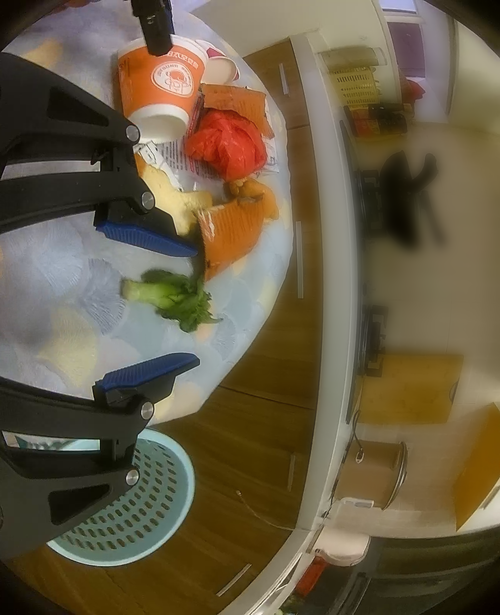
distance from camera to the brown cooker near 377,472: 545 mm.
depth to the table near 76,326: 135 mm.
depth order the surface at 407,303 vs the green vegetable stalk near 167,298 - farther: The surface at 407,303.
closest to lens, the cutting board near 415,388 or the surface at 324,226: The surface at 324,226.
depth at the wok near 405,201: 439 mm.
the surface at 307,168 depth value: 392 mm.
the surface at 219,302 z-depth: 261 mm.
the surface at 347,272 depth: 369 mm.
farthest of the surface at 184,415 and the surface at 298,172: The surface at 298,172.
